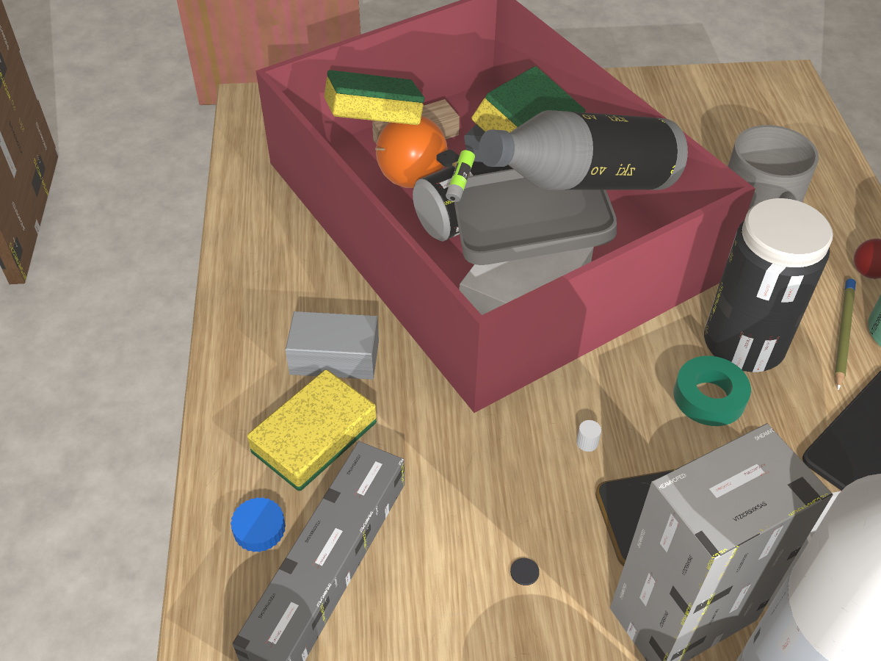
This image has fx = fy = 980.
what's the real distance point (419, 233) to the key at (448, 159)
A: 30.2 cm
B: 15.8 cm
C: 8.2 cm
Answer:
C: 8.2 cm
what's the real distance the box at (715, 545) to the sponge at (312, 429)
A: 54.8 cm
B: 36.4 cm
Answer:
B: 36.4 cm
what's the real distance point (724, 562) to the pen at (845, 331)
A: 41.4 cm
B: 25.7 cm
Answer:
A: 41.4 cm
what's the real distance point (552, 84) to point (666, 192)
A: 24.5 cm
B: 10.2 cm
C: 15.8 cm
Answer:
C: 15.8 cm
what's the real distance point (142, 568) to point (244, 32)
A: 25.6 cm
B: 11.7 cm
C: 122.5 cm
D: 56.0 cm
Answer:
C: 122.5 cm
Let me know the depth of the pen at (845, 331).
A: 45.7 cm
B: 91.3 cm
Answer:
B: 91.3 cm
Does point (552, 84) sit beyond the 80 cm mark from the camera?
A: No
B: Yes
Answer:
B: Yes
